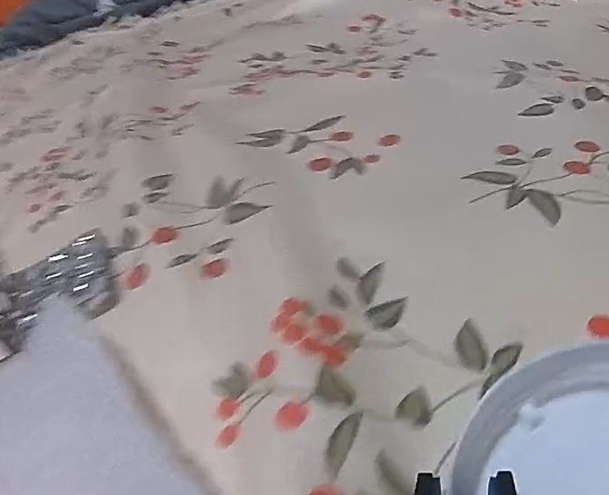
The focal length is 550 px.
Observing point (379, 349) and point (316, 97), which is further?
point (316, 97)

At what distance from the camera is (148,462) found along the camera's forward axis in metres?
0.132

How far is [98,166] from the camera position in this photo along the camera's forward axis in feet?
1.006

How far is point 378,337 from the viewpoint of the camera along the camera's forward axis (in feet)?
0.531

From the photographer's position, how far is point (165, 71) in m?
0.421

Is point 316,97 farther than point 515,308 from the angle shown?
Yes

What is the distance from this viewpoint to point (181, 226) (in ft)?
0.766

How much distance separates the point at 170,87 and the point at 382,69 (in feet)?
0.512

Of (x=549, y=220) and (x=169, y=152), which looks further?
(x=169, y=152)

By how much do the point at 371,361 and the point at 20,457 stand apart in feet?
0.377

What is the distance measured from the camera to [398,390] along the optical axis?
0.146 meters

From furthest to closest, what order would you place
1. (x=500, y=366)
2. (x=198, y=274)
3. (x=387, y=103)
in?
(x=387, y=103), (x=198, y=274), (x=500, y=366)

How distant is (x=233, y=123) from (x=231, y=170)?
5.8cm

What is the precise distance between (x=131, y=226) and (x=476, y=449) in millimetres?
181

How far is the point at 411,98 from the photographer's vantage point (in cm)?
29.0

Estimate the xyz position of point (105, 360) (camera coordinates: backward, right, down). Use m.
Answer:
(-0.160, -0.062, 0.031)

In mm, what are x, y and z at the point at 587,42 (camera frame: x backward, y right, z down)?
(-328, 182, -151)

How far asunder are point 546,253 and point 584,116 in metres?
0.115

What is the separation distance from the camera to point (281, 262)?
0.195 metres

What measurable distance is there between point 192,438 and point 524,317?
10.6 centimetres

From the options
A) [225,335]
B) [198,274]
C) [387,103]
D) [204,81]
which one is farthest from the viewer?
[204,81]

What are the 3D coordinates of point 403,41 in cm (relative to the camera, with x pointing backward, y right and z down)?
(-36.5, 6.1, -14.5)

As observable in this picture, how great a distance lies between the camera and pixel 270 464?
0.132 meters
